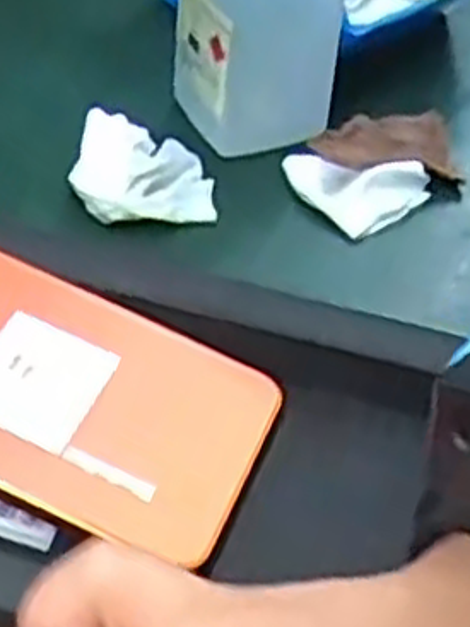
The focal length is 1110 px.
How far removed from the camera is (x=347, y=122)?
0.478m

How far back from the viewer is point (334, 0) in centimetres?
44.0

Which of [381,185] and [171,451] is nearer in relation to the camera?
[171,451]

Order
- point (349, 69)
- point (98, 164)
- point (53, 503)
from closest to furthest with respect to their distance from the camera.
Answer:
point (53, 503)
point (98, 164)
point (349, 69)

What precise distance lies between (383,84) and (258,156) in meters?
0.068

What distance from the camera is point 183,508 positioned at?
307 mm

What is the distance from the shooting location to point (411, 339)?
35.0cm

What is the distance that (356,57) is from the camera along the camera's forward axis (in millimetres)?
477

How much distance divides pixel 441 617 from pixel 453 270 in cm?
22.6

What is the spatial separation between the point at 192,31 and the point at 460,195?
0.420 ft

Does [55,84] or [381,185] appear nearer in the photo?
[381,185]

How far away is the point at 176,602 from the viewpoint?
0.221 metres

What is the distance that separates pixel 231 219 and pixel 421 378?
4.88 inches

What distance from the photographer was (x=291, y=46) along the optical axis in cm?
44.4

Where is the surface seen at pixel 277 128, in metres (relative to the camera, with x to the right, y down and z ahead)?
(0.018, -0.076, 0.464)

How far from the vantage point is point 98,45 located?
52.0 cm

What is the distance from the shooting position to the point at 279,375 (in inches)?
13.72

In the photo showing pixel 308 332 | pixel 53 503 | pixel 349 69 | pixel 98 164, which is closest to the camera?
pixel 53 503

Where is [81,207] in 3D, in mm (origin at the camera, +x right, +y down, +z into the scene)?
(-59, -40, 425)

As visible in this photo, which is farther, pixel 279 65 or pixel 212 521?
pixel 279 65

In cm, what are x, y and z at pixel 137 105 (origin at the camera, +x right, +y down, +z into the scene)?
(-4.1, -8.7, 47.0)

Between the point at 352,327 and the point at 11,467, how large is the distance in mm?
116

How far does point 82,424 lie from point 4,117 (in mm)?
227
